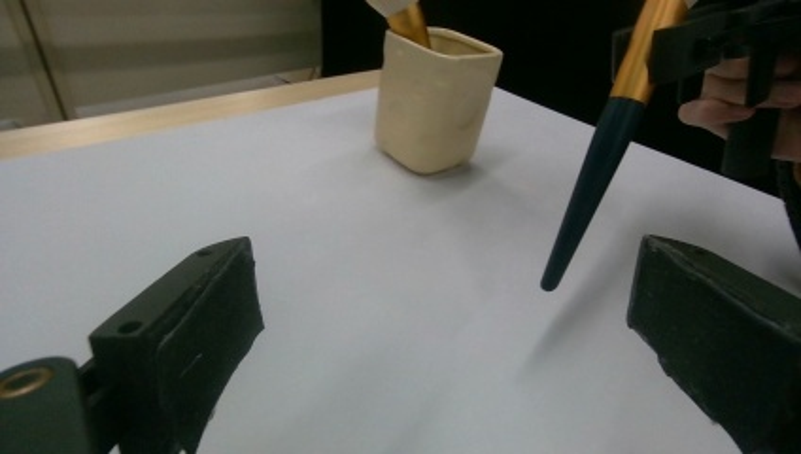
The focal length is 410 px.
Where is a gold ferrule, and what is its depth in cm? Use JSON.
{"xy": [637, 89], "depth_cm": 18.6}
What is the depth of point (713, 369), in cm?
7.1
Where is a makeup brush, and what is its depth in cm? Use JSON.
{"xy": [601, 157], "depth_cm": 19.6}
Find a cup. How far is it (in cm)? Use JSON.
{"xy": [437, 80], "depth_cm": 32.0}
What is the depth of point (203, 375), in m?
0.072
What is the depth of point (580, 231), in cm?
20.5
